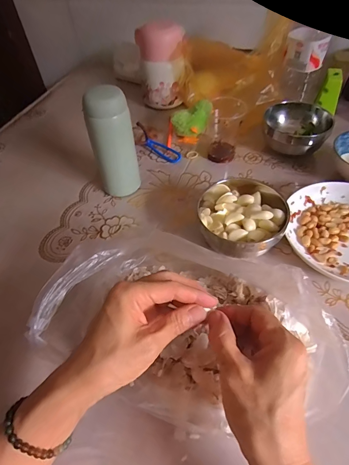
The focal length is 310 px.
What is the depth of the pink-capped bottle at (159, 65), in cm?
64.7
